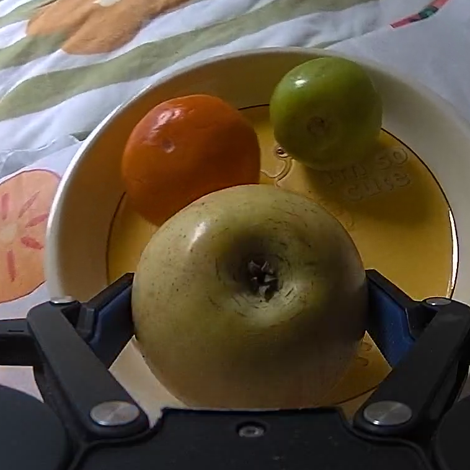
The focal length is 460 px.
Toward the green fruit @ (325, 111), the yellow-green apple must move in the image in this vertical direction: up.
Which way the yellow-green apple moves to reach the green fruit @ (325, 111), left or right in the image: right.
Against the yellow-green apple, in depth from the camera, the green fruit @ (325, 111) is farther.
